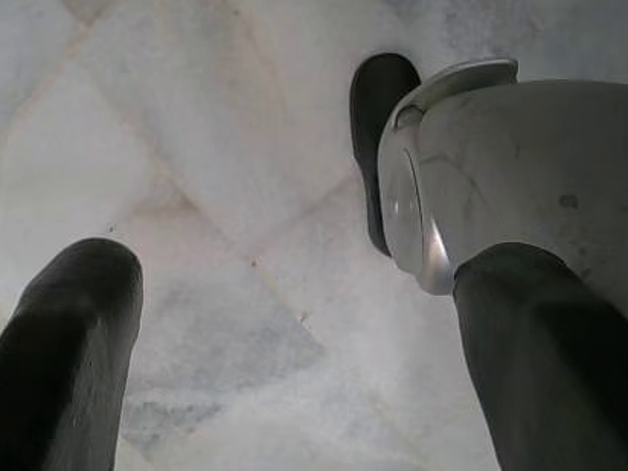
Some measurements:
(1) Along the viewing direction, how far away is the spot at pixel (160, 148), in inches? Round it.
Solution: Looks like 23in.
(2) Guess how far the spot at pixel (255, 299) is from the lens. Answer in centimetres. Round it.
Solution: Roughly 62cm.
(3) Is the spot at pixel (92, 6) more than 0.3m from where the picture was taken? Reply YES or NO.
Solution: YES
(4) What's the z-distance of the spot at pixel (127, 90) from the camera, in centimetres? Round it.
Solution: Its depth is about 57cm.
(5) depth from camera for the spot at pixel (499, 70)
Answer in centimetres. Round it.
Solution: 31cm.
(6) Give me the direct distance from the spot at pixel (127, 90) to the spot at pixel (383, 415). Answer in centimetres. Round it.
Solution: Just about 42cm.
